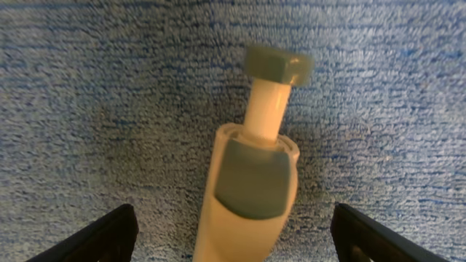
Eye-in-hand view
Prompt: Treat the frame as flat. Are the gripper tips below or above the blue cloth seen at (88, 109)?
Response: below

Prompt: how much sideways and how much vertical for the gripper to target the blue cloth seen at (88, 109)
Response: 6.5 centimetres to the left, 3.7 centimetres up

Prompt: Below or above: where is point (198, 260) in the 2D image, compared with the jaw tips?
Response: below

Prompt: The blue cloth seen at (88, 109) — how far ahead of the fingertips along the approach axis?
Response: 2.5 centimetres

